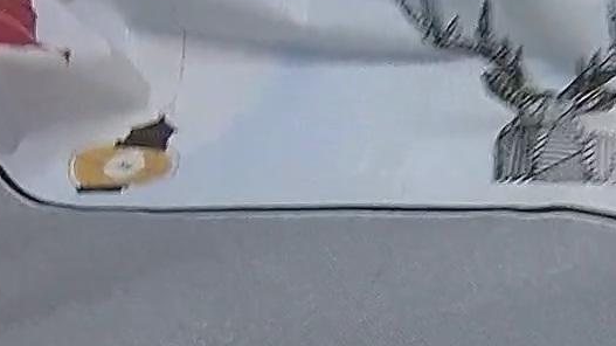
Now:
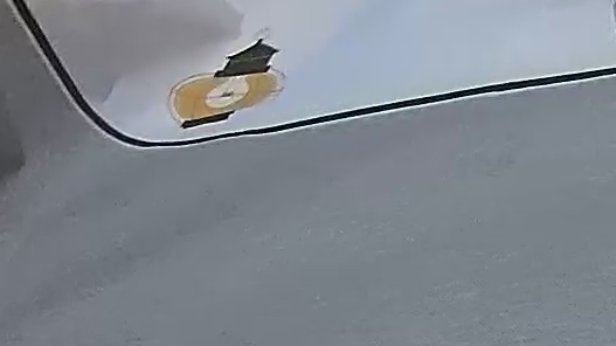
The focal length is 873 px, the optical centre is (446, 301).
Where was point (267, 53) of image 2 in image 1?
[166, 131]
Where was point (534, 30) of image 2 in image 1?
[418, 155]
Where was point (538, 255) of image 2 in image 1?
out of view
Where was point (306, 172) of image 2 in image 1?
[186, 261]
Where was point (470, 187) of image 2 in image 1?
[332, 302]
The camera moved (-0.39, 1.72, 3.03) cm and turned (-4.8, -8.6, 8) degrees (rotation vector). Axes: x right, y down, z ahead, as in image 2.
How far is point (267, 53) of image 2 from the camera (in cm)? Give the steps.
Match in image 1: (166, 131)
Lens distortion: too large to triangulate
Depth by eye ≈ 48.6 cm
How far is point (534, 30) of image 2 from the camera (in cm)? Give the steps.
Match in image 1: (418, 155)
Lens distortion: too large to triangulate
Depth by eye ≈ 42.1 cm
